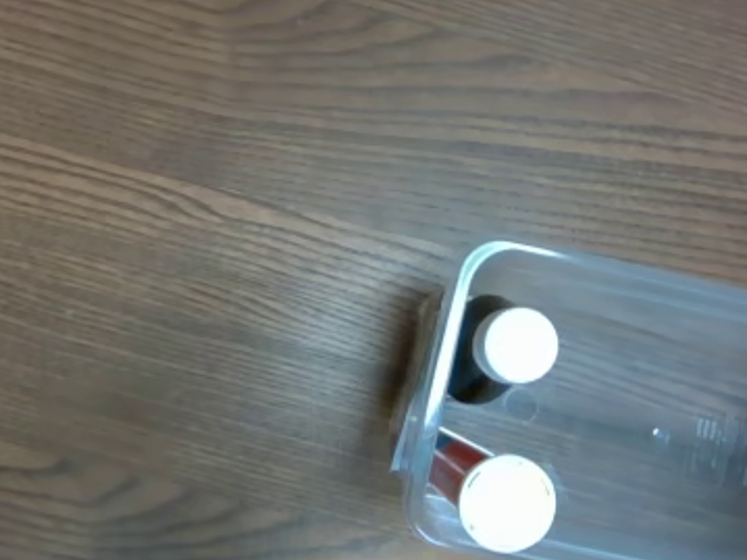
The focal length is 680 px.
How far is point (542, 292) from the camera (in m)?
0.38
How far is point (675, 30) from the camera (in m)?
0.39
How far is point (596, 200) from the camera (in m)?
0.38
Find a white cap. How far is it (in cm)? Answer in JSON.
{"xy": [506, 496], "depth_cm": 23.6}
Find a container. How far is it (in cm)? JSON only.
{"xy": [725, 419], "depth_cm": 38.6}
